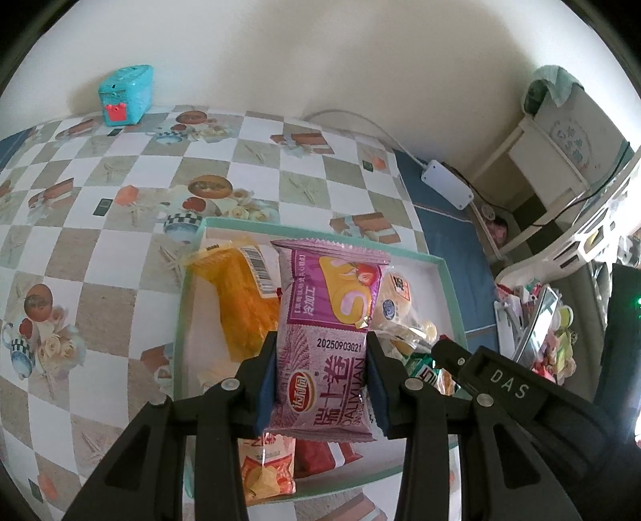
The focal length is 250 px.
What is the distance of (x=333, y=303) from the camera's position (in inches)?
4.21

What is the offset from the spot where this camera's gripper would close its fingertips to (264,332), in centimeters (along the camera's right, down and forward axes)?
(-3.7, 0.4, 3.2)

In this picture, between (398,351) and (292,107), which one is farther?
(292,107)

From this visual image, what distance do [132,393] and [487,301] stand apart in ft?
1.609

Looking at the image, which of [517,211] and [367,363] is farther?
[517,211]

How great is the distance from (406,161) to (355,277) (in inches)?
17.54

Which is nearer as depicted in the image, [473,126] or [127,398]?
[127,398]

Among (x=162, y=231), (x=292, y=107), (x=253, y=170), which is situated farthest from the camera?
(x=292, y=107)

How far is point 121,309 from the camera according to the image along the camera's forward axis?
0.528ft

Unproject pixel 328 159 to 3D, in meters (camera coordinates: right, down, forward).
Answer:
(0.014, -0.180, 0.352)

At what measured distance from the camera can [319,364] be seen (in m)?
0.096

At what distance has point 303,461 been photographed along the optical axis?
0.140 meters

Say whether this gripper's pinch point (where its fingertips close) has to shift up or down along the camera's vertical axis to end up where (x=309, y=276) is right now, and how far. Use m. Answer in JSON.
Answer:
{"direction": "up", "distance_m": 0.034}

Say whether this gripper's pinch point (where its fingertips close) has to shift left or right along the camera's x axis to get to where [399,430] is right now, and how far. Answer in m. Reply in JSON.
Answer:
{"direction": "right", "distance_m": 0.026}

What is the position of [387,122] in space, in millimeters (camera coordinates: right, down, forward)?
(134, -301, 403)

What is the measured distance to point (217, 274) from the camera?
17.4 centimetres

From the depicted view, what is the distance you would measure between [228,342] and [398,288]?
0.147m

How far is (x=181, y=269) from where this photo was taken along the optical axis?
20.0 centimetres

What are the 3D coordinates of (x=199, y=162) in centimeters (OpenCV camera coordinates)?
(-15.2, -14.3, 26.1)

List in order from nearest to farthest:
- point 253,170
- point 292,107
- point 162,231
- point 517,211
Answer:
point 162,231 < point 253,170 < point 292,107 < point 517,211

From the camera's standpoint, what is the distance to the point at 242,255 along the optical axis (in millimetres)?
176

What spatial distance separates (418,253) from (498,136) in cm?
47.4

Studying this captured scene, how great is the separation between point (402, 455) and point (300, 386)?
0.623ft

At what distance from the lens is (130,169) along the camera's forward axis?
0.219 m

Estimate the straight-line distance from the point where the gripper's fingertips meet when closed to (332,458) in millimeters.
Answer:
104

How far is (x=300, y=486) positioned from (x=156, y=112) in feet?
1.757

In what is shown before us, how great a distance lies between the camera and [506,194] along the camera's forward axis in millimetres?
559
